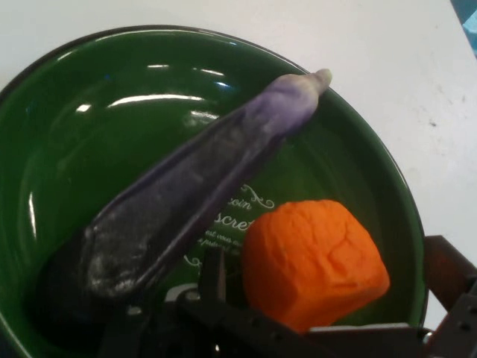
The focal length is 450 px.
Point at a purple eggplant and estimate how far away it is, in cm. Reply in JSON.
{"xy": [106, 268], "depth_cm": 17.4}
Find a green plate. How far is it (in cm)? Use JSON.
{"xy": [101, 107], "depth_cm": 24.6}
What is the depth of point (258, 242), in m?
0.202
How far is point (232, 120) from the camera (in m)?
0.240
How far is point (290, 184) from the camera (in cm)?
27.3
